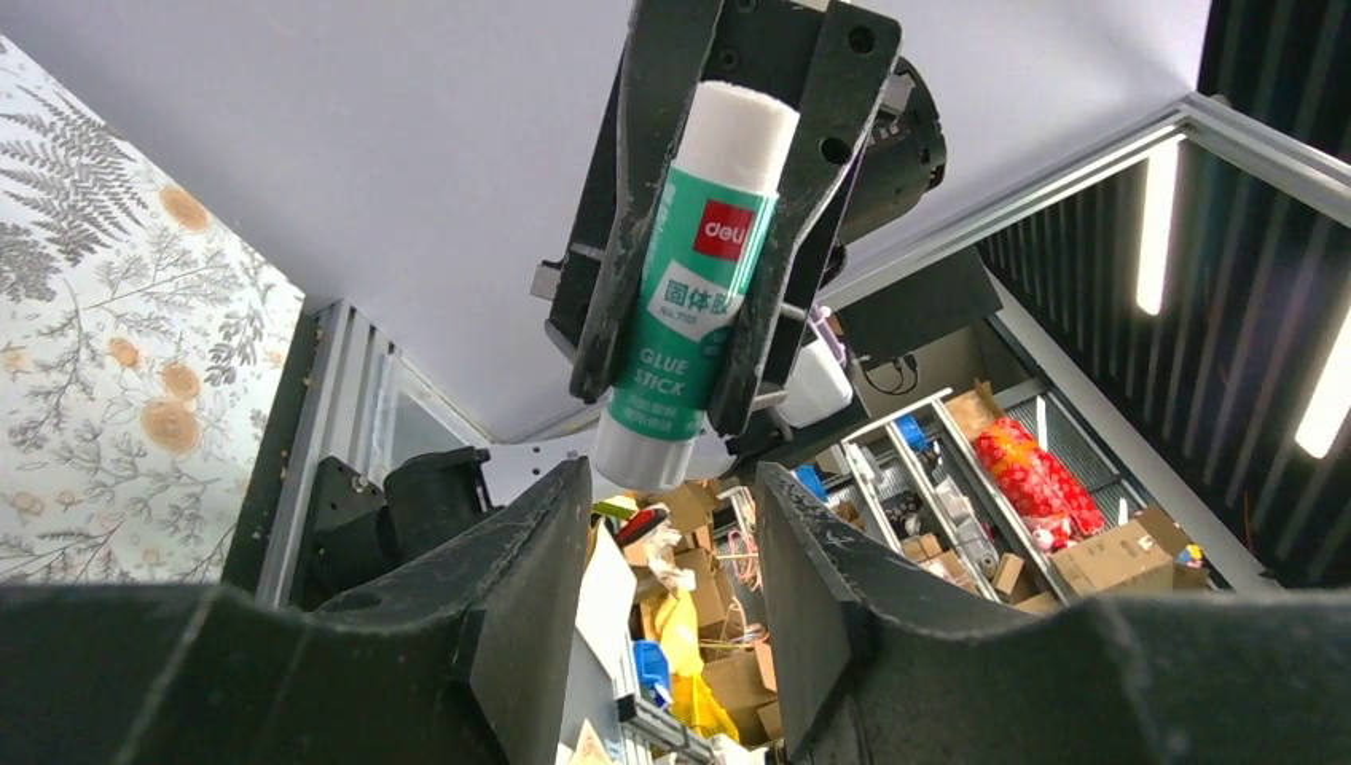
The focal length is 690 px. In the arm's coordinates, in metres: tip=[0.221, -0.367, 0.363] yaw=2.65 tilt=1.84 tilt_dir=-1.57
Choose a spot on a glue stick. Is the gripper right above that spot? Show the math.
Glue stick: pixel (693, 287)
Spot straight below the gripper: below the image
Offset right in the image ≈ -0.037 m
Offset up in the image ≈ -0.018 m, after correcting for the viewing angle (in raw pixels, the point is above the landing spot)
Image right, in the arm's axes = (cos(yaw), sin(yaw)) = (cos(2.65), sin(2.65)) = (-0.882, 0.472)
Image up, in the arm's axes = (-sin(yaw), cos(yaw)) = (-0.472, -0.882)
Move = offset right * image right + offset up * image up = -0.037 * (-0.882, 0.472) + (-0.018) * (-0.472, -0.882) = (0.041, -0.002) m
Goal = tip + move = (0.221, -0.367) + (0.041, -0.002) = (0.262, -0.369) m
Distance to move = sqrt(0.041^2 + (-0.002)^2) = 0.041 m
Lined up (within 0.02 m)? 0.041 >= 0.02, so no
